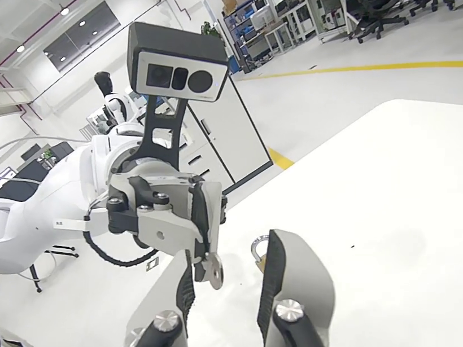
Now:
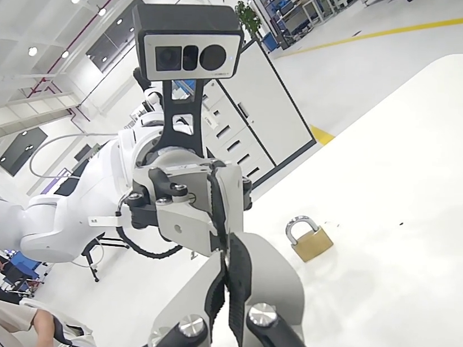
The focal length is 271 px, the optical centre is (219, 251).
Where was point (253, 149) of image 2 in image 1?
[214, 165]
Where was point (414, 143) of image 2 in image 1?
[361, 174]
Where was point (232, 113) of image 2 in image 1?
[195, 128]
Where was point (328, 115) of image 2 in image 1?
[285, 139]
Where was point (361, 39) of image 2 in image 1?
[316, 72]
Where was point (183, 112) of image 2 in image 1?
[164, 126]
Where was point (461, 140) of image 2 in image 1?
[401, 174]
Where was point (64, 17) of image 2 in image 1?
[23, 11]
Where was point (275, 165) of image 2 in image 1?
[234, 182]
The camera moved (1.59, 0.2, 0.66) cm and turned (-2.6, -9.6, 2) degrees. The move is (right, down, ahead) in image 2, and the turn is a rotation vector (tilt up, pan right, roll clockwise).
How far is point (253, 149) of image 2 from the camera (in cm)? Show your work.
Match in image 1: (214, 165)
Lens distortion: small
With the camera's turn undone = (214, 165) rotated by (2.6, 9.6, -2) degrees = (257, 150)
Shift in x = 257 − 253 = 4 px, too small to triangulate
Depth by eye ≈ 196.8 cm
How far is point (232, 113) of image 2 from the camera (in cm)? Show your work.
Match in image 1: (195, 128)
Lens distortion: small
With the camera's turn undone = (195, 128) rotated by (2.6, 9.6, -2) degrees = (236, 113)
Shift in x = 236 − 232 = 4 px, too small to triangulate
Depth by eye ≈ 183.1 cm
